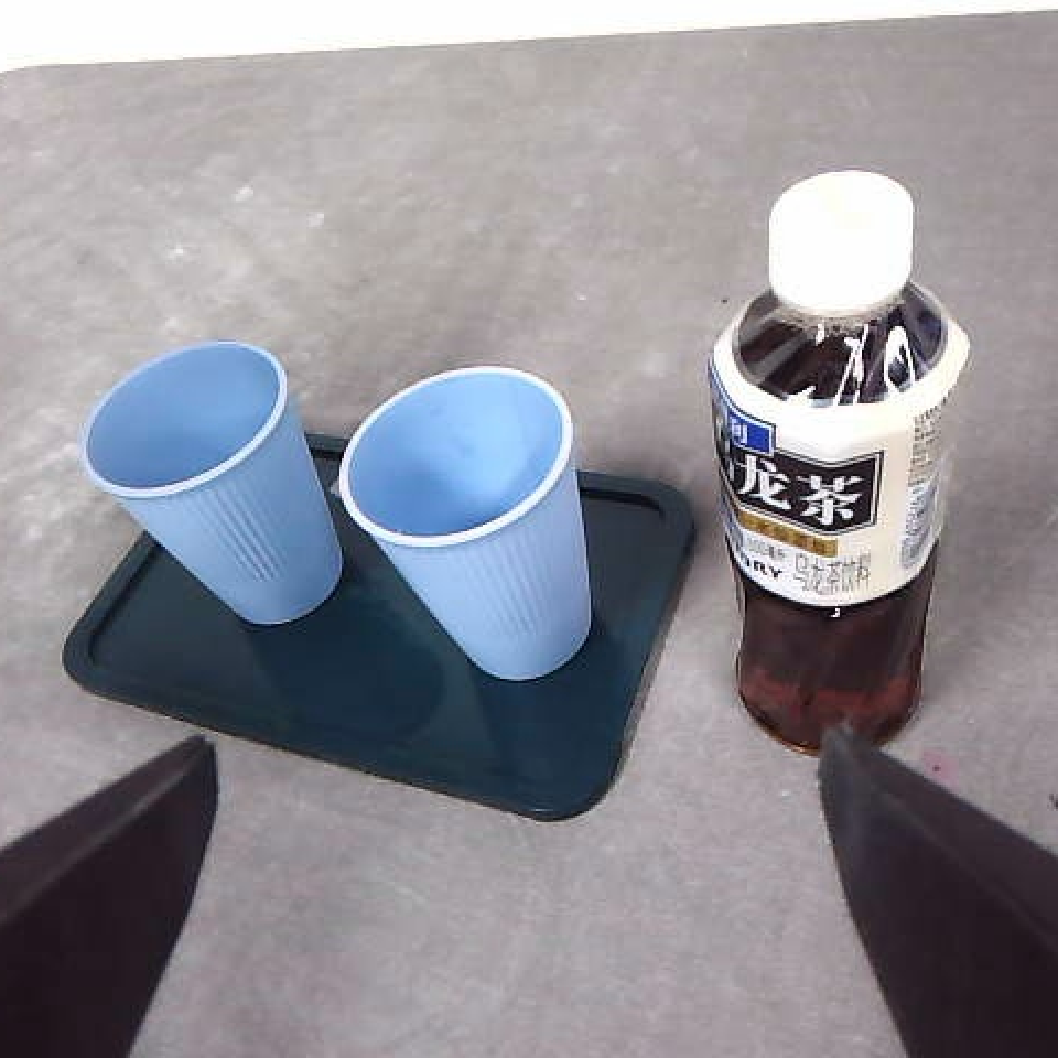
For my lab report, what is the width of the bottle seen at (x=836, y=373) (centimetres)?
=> about 5.7 centimetres
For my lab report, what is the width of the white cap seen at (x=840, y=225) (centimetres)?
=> about 3.0 centimetres
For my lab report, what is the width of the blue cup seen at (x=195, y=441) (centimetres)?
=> about 7.0 centimetres
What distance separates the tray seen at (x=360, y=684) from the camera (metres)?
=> about 0.413 metres
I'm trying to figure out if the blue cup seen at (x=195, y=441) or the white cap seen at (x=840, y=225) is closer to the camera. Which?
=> the white cap
